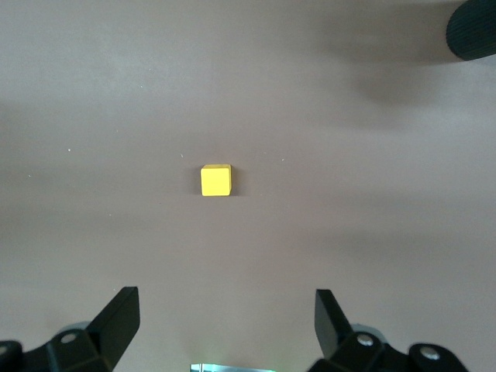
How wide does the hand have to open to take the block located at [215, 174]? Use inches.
Around 2.0 inches.

